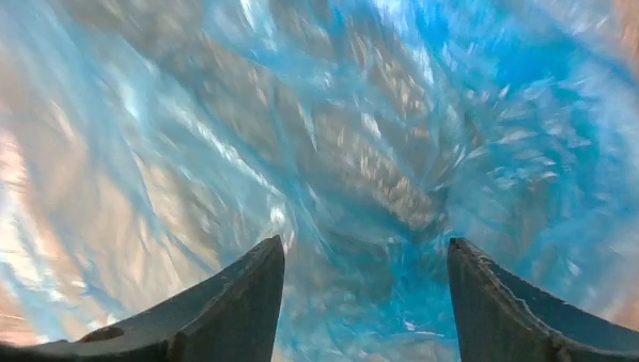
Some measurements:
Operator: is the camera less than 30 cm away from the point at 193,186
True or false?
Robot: True
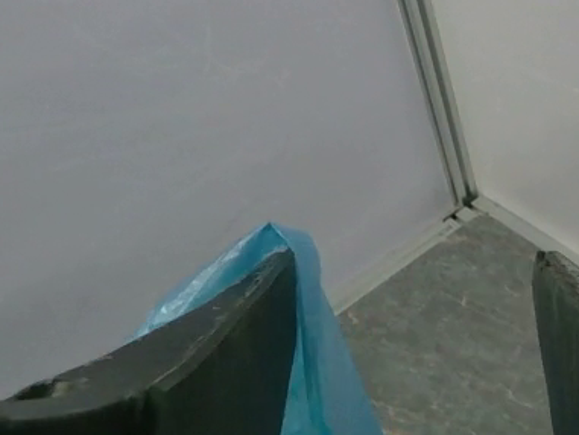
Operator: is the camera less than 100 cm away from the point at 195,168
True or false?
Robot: True
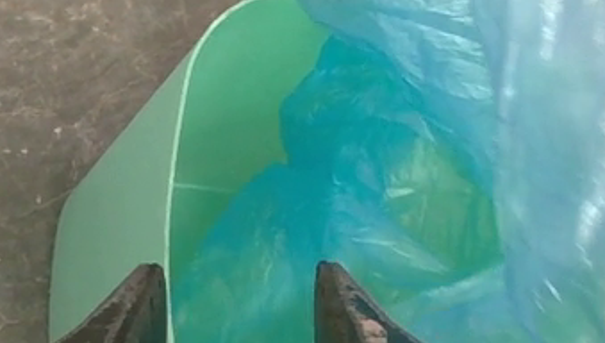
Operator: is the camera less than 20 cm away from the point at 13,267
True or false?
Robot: False
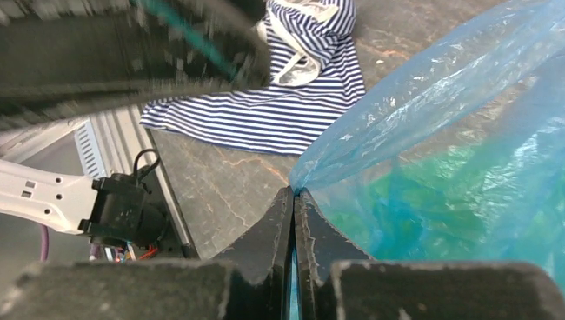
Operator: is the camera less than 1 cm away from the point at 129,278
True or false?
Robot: False
